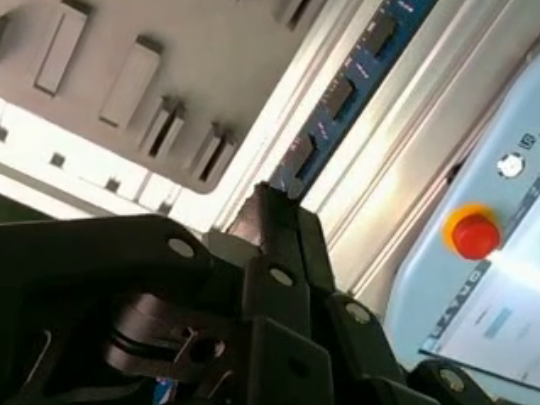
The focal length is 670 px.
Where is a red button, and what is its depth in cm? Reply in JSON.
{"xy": [476, 236], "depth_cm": 43.6}
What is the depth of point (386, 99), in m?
0.438
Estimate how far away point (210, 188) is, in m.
0.458
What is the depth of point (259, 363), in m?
0.092
